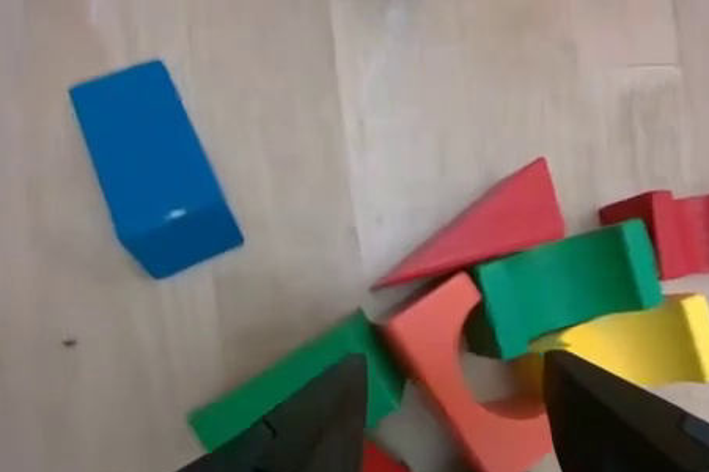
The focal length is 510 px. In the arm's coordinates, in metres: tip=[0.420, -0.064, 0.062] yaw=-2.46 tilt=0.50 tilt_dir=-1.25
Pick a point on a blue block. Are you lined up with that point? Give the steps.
Blue block: at (175, 222)
Spot straight below the gripper: (417, 364)
Gap right in the image ~ -0.067 m
Gap up in the image ~ 0.039 m
Image right, in the arm's axes = (cos(yaw), sin(yaw)) = (cos(-2.46), sin(-2.46)) = (-0.777, -0.630)
Image up, in the arm's axes = (-sin(yaw), cos(yaw)) = (0.630, -0.777)
Move = gap right * image right + gap up * image up = -0.067 * (-0.777, -0.630) + 0.039 * (0.630, -0.777) = (0.077, 0.012) m
Goal = tip + move = (0.420, -0.064) + (0.077, 0.012) = (0.497, -0.052) m
Distance to move = sqrt(0.077**2 + 0.012**2) = 0.078 m
Lined up (within 0.02 m)? 0.078 >= 0.02, so no
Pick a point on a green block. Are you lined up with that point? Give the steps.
Green block: at (584, 277)
Spot straight below the gripper: (417, 364)
Gap right in the image ~ 0.057 m
Gap up in the image ~ 0.027 m
Image right, in the arm's axes = (cos(yaw), sin(yaw)) = (cos(-2.46), sin(-2.46)) = (-0.777, -0.630)
Image up, in the arm's axes = (-sin(yaw), cos(yaw)) = (0.630, -0.777)
Move = gap right * image right + gap up * image up = 0.057 * (-0.777, -0.630) + 0.027 * (0.630, -0.777) = (-0.027, -0.057) m
Goal = tip + move = (0.420, -0.064) + (-0.027, -0.057) = (0.393, -0.121) m
Distance to move = sqrt((-0.027)**2 + (-0.057)**2) = 0.063 m
Lined up (within 0.02 m)? 0.063 >= 0.02, so no
